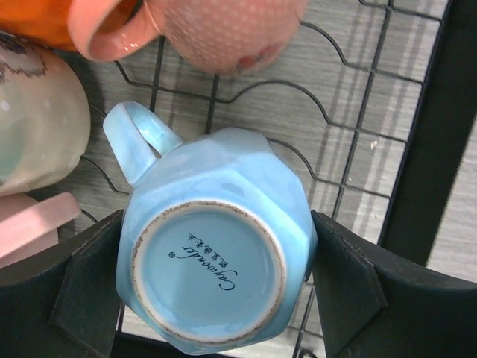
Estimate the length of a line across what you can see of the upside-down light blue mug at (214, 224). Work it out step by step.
Physical size ≈ 6.3 cm
Edges: (122, 231), (310, 217)
Apparent size = sqrt((310 - 122)^2 + (231 - 217)^2) = 189 px
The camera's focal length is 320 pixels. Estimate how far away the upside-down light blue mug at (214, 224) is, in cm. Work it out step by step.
Distance = focal length * physical size / apparent size = 320 * 6.3 / 189 = 10.7 cm
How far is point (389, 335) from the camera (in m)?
0.074
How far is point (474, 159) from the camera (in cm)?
21.7
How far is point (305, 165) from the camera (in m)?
0.223
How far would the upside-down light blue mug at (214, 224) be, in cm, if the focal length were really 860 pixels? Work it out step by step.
Distance = focal length * physical size / apparent size = 860 * 6.3 / 189 = 28.7 cm
